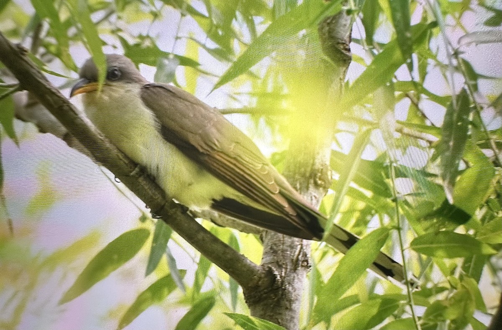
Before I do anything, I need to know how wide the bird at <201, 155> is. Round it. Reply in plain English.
7 cm, roughly.
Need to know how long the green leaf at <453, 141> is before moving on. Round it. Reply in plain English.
I'd guess 8 cm.
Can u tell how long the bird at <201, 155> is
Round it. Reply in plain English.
It's 27 cm long.
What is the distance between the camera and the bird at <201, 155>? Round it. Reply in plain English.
Around 48 cm.
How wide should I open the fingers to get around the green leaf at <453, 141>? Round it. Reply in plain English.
Close to 2 cm.
